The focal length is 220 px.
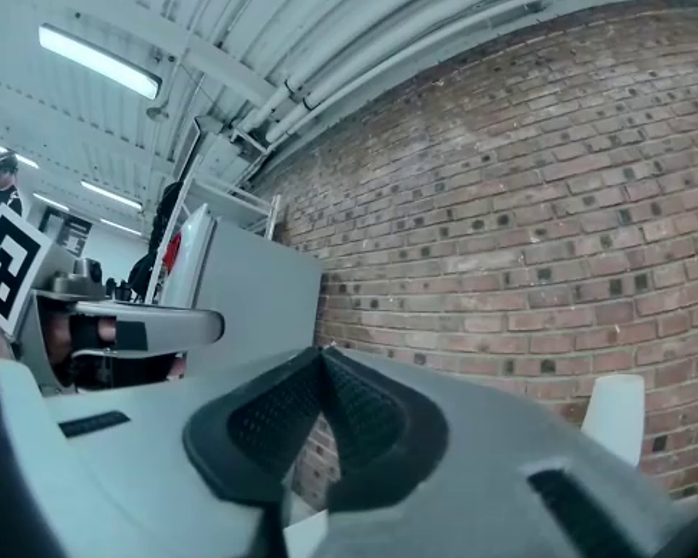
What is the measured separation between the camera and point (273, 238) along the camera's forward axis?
1.404 meters

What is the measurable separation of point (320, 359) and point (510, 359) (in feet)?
2.046

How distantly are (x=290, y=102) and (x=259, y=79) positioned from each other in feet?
1.119

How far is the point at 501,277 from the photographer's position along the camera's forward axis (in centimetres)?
56.2

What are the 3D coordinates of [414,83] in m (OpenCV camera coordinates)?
(0.381, -1.012, 0.864)

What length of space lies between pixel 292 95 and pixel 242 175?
1.054 metres

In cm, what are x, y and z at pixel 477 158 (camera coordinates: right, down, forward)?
(46.3, -40.3, 64.0)

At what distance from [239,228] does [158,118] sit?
5.000 feet

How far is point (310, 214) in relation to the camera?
3.908ft

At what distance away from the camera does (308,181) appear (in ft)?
4.260

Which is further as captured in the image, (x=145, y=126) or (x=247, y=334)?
(x=145, y=126)

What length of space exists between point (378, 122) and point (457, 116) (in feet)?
1.479

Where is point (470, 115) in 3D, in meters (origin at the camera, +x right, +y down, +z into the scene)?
(0.502, -0.620, 0.662)

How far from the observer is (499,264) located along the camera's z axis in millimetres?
572

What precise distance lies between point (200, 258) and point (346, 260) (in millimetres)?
586

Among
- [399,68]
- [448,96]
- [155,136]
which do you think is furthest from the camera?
[155,136]

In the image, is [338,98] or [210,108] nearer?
[338,98]

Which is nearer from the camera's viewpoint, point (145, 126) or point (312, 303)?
point (312, 303)

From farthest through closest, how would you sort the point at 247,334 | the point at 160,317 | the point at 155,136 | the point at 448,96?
1. the point at 155,136
2. the point at 448,96
3. the point at 247,334
4. the point at 160,317

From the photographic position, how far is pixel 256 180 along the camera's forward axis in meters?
1.965

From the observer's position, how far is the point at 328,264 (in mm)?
1020

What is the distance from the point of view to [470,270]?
2.044 ft

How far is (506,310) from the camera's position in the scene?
54.2 centimetres
